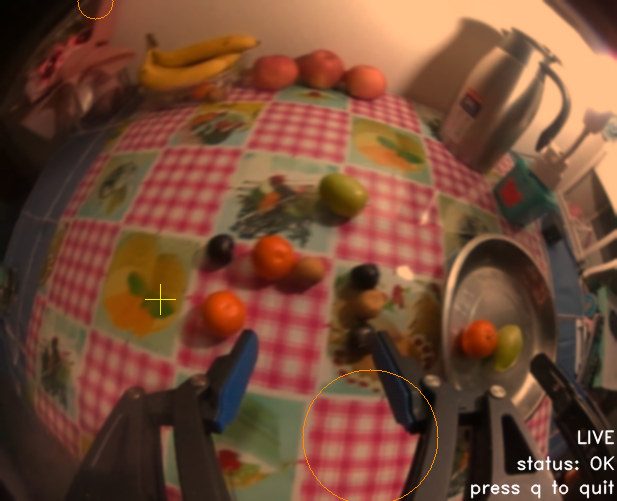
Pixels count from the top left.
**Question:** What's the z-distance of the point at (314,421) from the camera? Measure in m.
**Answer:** Its depth is about 0.166 metres.

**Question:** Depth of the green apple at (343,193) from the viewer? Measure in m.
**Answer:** I'd say 0.204 metres.

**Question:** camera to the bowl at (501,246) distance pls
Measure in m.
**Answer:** It's 0.219 metres away.

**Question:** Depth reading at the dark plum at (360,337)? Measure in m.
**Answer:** Around 0.177 metres.

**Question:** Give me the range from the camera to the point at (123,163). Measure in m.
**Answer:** Its depth is about 0.234 metres.

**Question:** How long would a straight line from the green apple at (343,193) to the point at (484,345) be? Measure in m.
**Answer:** roughly 0.196 metres

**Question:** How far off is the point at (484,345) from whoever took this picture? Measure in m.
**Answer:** Somewhere near 0.171 metres.

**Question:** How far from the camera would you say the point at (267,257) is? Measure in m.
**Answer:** The depth is 0.180 metres.

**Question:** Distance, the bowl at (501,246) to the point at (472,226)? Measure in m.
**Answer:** Close to 0.048 metres.

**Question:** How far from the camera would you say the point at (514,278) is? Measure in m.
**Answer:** It's about 0.229 metres away.

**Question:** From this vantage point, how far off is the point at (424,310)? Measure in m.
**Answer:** Around 0.209 metres.

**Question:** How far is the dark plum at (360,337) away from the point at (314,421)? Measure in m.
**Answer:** It comes to 0.081 metres.

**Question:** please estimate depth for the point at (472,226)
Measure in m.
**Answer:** Approximately 0.251 metres.

